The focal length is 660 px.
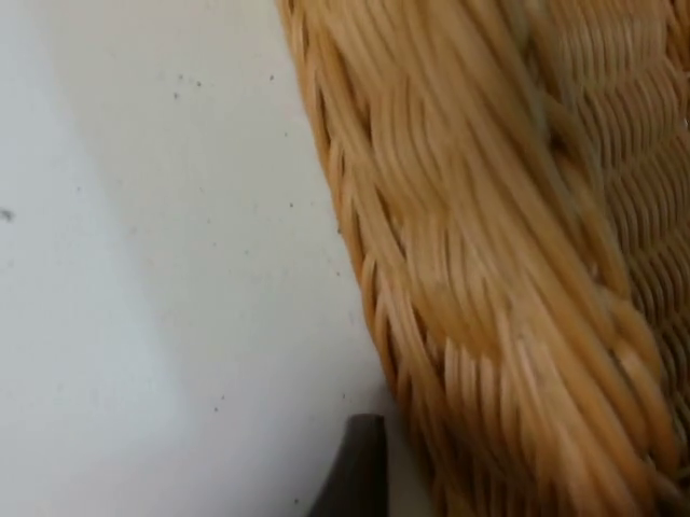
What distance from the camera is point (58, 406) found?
0.113m

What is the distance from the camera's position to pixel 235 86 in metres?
0.141

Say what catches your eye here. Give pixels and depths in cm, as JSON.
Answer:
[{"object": "bare table", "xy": [163, 270], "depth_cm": 12.7}]

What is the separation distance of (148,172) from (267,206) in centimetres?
2.7

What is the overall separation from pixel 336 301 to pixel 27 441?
0.226 ft

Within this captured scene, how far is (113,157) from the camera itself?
12.3 centimetres

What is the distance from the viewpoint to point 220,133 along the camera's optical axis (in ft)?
0.451

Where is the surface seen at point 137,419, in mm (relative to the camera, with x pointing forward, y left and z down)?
(121, 39, 27)

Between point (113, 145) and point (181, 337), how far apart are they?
0.038 meters

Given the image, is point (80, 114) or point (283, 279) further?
point (283, 279)

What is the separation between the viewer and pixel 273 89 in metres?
0.146

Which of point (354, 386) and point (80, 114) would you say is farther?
point (354, 386)

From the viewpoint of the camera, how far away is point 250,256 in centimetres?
13.9

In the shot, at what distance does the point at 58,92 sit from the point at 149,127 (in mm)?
17

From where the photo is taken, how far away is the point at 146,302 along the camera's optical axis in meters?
0.124

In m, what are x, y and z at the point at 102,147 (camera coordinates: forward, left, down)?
(0.122, 0.045, -0.023)

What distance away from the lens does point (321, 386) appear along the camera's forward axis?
0.483 feet
